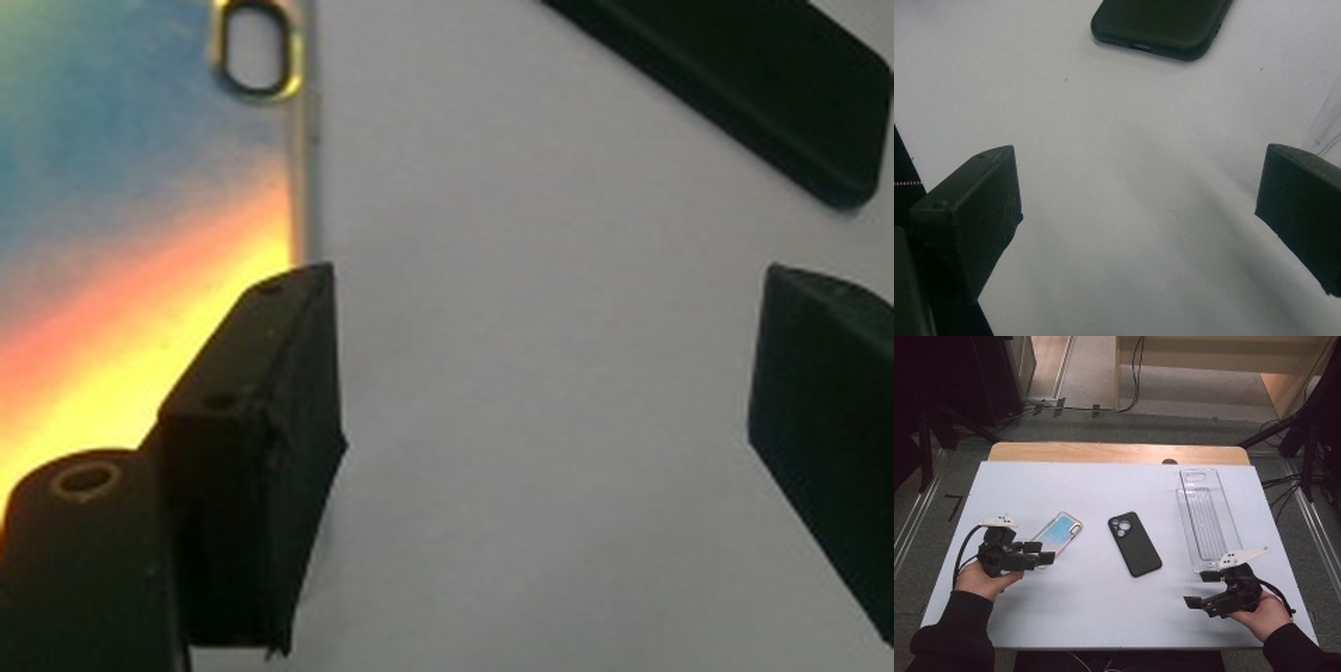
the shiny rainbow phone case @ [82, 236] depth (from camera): 0.164 m
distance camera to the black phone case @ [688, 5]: 0.256 m
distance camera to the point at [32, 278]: 0.157 m
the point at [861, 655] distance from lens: 0.194 m
